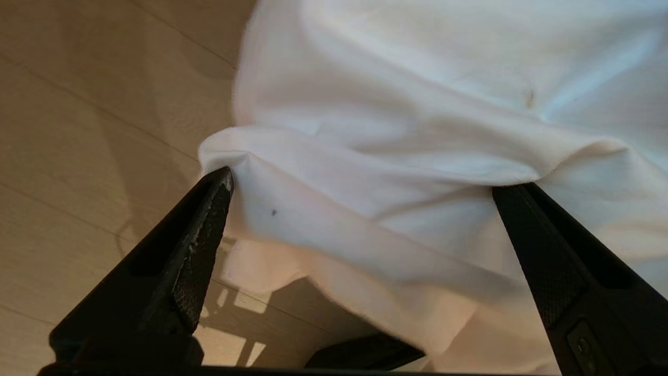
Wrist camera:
- Can you tell how far the surface at (210, 101) is from the camera, in inches? Leave out the unit.
= 26.7
- Find the distance between the surface at (365, 344) and the camera. [inches] Leave out the unit.
= 28.1
- Need depth of the surface at (26, 81) from the camera. [inches] Leave out the unit.
= 24.2
- Depth estimate for the surface at (36, 229), please. [inches] Leave out the unit.
= 25.7
- For this image, determine the depth of the surface at (193, 114). [inches] Leave out the unit.
= 26.6
